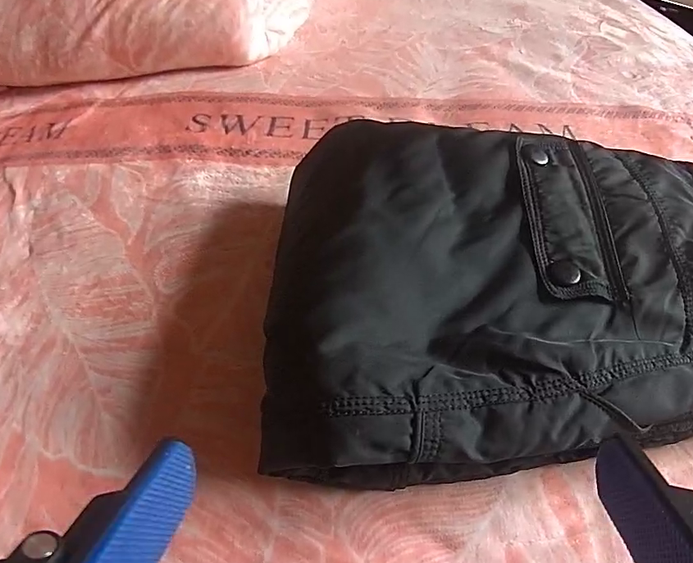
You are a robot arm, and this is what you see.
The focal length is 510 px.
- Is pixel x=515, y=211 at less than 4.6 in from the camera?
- No.
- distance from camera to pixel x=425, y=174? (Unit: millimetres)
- The depth is 288 mm.
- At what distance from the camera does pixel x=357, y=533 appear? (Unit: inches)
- Approximately 9.4 in.
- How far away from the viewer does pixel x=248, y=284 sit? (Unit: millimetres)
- It's 350 mm away.
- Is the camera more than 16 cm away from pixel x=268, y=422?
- Yes.
